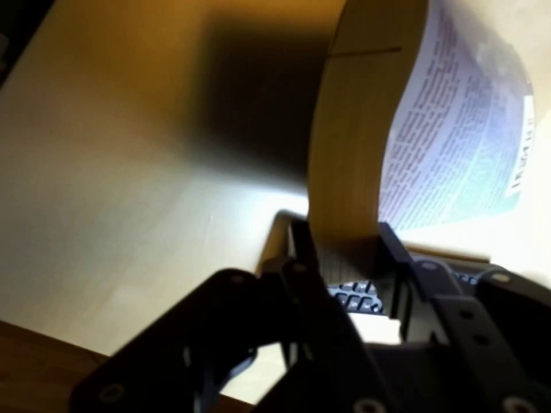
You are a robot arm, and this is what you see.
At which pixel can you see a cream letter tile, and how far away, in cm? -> I don't see a cream letter tile.
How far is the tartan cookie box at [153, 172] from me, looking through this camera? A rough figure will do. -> I can't answer that: there isn't a tartan cookie box in the photo.
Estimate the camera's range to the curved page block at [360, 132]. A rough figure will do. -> 13 centimeters.
